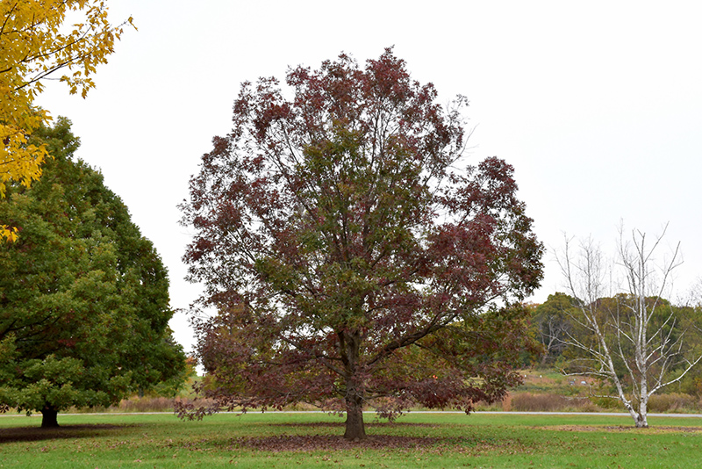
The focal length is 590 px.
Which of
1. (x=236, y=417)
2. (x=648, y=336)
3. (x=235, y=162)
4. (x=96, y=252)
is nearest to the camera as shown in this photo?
(x=235, y=162)

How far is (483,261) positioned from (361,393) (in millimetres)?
5137

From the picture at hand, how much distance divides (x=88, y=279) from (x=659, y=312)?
147ft

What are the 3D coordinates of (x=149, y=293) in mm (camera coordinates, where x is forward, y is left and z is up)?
(27234, 9307, -2737)

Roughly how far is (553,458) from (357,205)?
8.47 metres

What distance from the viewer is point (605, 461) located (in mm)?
13109

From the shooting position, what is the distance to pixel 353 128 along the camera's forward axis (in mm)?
17625

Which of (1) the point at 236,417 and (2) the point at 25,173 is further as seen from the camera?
(1) the point at 236,417

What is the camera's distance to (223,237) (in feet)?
57.9

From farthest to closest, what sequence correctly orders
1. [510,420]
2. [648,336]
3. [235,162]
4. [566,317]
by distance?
[566,317], [648,336], [510,420], [235,162]

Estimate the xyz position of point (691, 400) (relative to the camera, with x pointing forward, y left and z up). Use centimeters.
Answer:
(3703, -2142, -1039)

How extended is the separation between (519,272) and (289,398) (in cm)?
744

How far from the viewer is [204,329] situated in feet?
56.6

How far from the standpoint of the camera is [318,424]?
87.2 feet

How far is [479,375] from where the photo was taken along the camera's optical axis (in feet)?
55.9

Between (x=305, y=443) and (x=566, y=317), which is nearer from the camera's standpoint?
(x=305, y=443)

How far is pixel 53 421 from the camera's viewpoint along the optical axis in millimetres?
26500

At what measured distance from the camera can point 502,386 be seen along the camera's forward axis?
663 inches

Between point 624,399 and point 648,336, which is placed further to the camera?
point 648,336

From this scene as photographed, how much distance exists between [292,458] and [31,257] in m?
12.3

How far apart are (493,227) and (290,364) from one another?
274 inches

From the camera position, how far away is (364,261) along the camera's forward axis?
15445 mm

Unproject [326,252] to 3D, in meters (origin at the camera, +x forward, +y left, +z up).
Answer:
(17.02, 0.70, -0.52)
